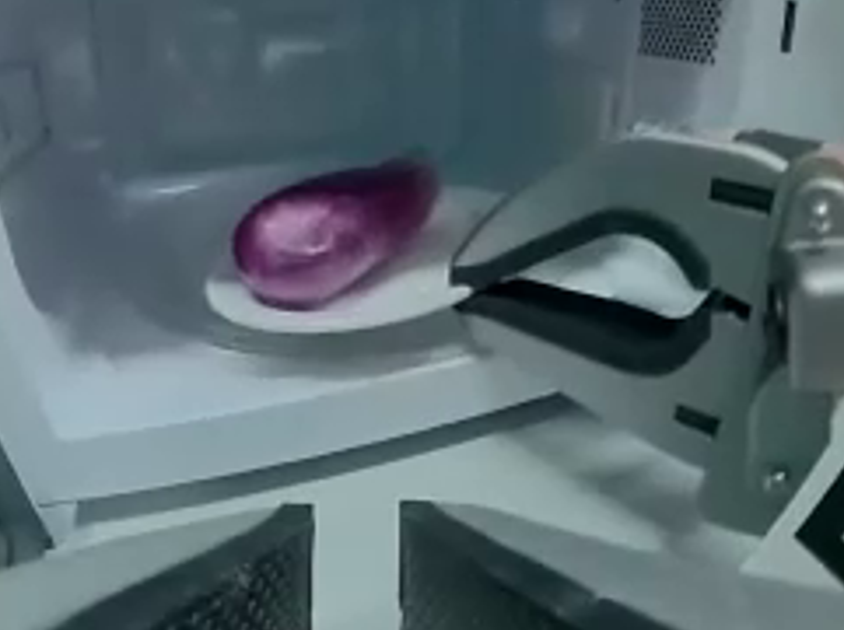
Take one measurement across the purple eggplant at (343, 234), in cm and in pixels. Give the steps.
Actual size ~ 4.1 cm
Edge pixels: (316, 181), (365, 278)
Size in the image = sqrt((365 - 316)**2 + (278 - 181)**2) = 109 px
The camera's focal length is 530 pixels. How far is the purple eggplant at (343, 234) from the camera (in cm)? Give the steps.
Depth = focal length * actual size / size in the image = 530 * 4.1 / 109 = 19.9 cm
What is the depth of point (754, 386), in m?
0.11
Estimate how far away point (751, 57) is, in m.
0.19
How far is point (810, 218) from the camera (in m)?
0.09
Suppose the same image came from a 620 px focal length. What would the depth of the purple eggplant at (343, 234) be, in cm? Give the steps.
Depth = focal length * actual size / size in the image = 620 * 4.1 / 109 = 23.3 cm
